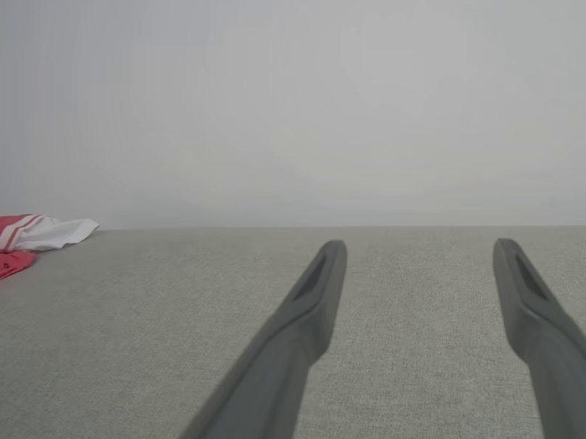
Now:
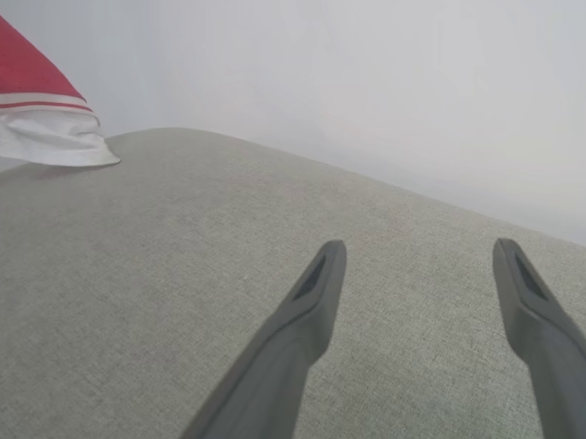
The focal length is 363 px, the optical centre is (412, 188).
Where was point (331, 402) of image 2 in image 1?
[205, 341]
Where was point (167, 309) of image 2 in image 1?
[77, 341]
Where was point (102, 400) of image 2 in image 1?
[49, 397]
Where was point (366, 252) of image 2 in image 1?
[220, 266]
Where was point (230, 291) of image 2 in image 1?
[123, 317]
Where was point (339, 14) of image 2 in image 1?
[164, 107]
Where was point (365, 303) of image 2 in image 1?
[222, 291]
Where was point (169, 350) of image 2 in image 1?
[88, 359]
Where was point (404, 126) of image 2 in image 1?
[245, 179]
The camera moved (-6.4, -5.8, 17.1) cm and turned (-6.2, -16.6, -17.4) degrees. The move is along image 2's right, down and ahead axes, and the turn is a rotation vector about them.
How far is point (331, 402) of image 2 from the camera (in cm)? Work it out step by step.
In image 1: (205, 341)
Lens distortion: small
Corrected for the turn = (205, 341) rotated by (6.2, 16.6, 17.4) degrees = (306, 238)
Parallax in y = 238 - 402 = -164 px
Pixels from centre = 238 - 188 = 50 px
Depth = (focal length · move down - pixels from centre · move ahead) / parallax = (363 · (-5.8) - 50 · 17.1) / (-164) = (-2105.4 - 855) / (-164) = -2960.4 / (-164) = 18.1 cm
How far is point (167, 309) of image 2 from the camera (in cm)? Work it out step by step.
In image 1: (77, 341)
Lens distortion: too large to triangulate
Estimated depth ≈ 22.5 cm
